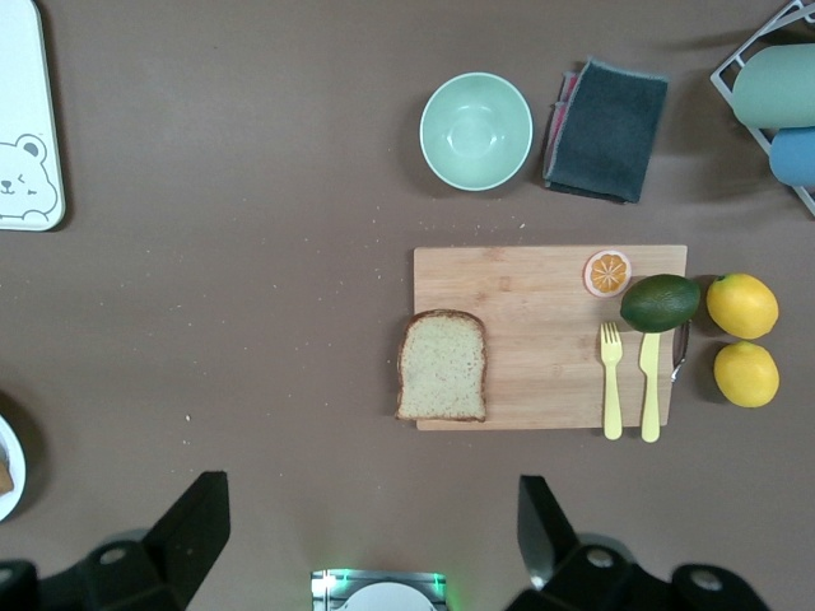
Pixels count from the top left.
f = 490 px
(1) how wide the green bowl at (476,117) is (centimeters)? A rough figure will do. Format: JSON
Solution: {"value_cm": 12}
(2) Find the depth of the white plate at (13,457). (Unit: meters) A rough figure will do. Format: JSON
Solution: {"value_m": 0.65}
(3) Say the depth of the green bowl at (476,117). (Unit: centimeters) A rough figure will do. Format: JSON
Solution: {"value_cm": 55}
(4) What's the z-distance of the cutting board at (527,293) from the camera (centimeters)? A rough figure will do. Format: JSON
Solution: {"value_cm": 60}
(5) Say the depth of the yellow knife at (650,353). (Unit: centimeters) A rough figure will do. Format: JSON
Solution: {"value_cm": 61}
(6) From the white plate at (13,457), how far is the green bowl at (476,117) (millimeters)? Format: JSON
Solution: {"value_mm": 734}
